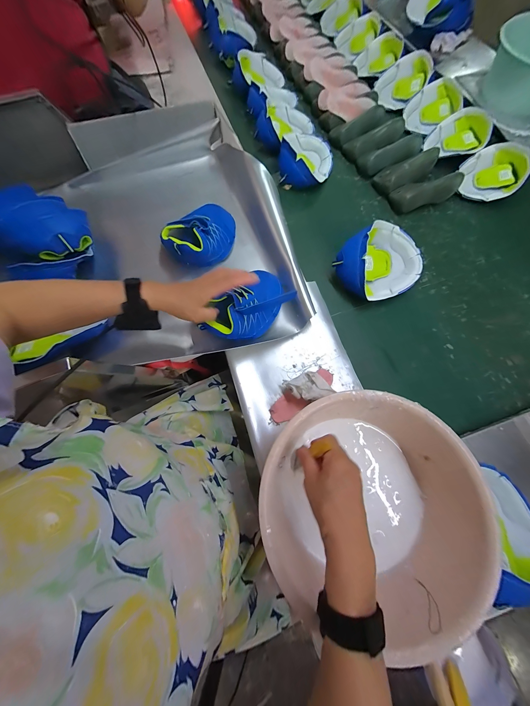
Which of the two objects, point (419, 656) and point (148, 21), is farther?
point (148, 21)

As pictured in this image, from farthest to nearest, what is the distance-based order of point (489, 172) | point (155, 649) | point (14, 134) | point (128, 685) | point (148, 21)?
1. point (148, 21)
2. point (489, 172)
3. point (14, 134)
4. point (155, 649)
5. point (128, 685)

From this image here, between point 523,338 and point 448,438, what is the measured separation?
428 mm

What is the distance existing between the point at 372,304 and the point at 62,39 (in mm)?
949

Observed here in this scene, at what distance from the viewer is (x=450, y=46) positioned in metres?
0.922

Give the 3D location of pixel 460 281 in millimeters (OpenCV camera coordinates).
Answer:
(503, -185, 613)

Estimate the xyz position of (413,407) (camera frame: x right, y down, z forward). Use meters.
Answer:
(0.226, 0.083, 0.363)

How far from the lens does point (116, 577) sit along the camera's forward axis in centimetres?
17.5

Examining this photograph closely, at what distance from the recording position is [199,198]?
2.169 feet

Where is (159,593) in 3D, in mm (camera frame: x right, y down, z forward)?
(-86, 197, 195)

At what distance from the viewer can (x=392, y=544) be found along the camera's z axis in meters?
0.397

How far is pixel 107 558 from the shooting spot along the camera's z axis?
176 millimetres

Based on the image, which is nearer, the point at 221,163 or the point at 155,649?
the point at 155,649

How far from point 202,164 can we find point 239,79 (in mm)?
471

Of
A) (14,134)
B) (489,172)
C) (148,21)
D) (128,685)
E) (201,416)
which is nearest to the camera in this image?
(128,685)

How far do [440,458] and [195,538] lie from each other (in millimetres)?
375

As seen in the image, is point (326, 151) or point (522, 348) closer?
point (522, 348)

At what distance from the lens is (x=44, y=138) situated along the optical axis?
0.612 m

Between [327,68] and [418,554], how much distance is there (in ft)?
4.598

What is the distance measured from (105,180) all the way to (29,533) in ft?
2.849

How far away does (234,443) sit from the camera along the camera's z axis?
51.1cm

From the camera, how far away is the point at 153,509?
0.233 metres

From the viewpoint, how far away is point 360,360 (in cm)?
55.3
